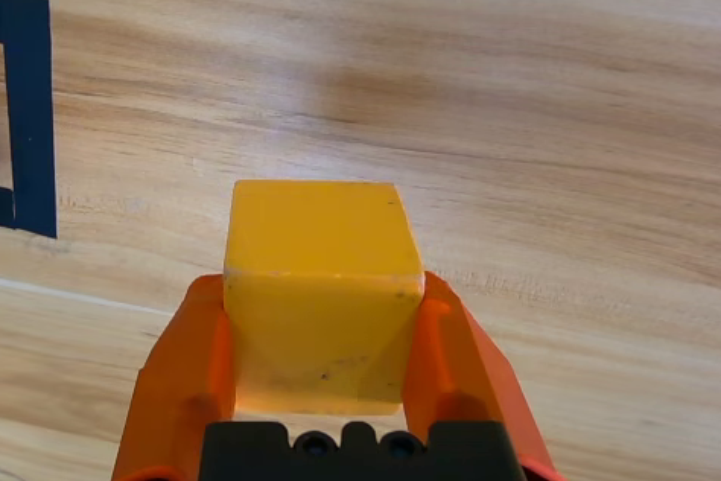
The distance from the camera to the yellow cube seen at (323,270) is 4.9 inches.
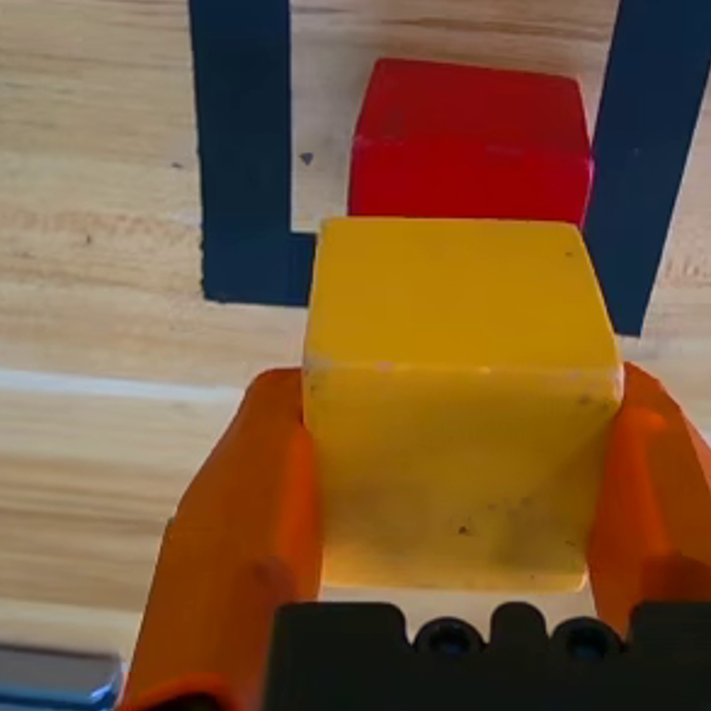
The distance from the camera to the red cube seen at (454,139) is 6.1 inches.
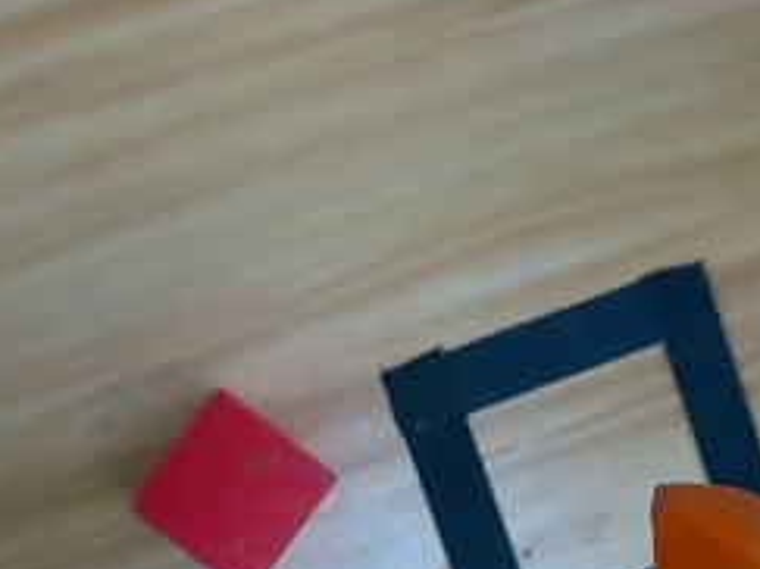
The distance from the camera to the red cube seen at (236,492) is 12.6 inches.
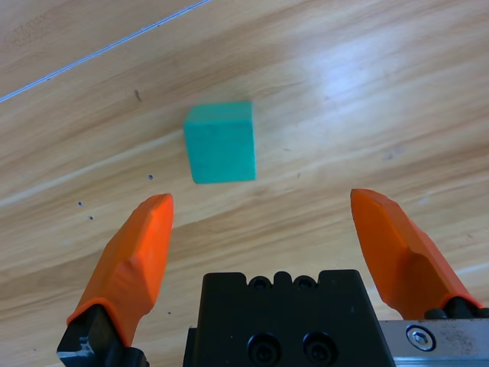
The distance from the camera to the teal-green cube seen at (219,139) is 6.9 inches.
